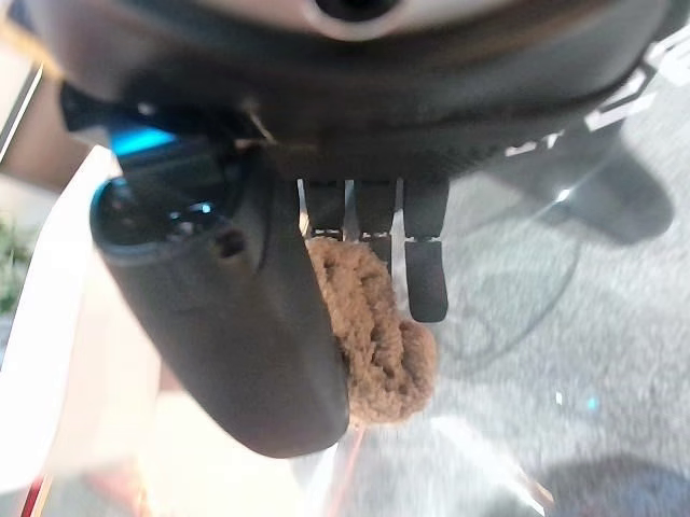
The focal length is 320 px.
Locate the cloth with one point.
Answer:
(372,323)

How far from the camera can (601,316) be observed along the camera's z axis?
1.278 feet

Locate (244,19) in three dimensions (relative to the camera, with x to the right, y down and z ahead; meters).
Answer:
(-0.013, -0.031, 0.041)

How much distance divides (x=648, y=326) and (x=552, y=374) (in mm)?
113

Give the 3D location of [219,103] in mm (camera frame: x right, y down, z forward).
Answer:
(-19, -25, 50)

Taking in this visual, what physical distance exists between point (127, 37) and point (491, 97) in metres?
0.050

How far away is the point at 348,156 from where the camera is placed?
6.1 centimetres

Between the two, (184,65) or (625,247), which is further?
(625,247)

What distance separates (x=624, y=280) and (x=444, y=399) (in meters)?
0.270

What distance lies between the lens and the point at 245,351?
0.067m

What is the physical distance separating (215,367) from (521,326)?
1.499ft

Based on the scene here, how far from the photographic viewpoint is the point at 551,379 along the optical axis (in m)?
0.401

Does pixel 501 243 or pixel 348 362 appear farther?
pixel 501 243

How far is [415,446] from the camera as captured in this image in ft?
1.576

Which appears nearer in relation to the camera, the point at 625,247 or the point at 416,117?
the point at 416,117

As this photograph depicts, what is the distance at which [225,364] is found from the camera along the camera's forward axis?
0.222ft

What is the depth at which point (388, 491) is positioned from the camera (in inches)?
19.19

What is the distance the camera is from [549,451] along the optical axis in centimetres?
38.5
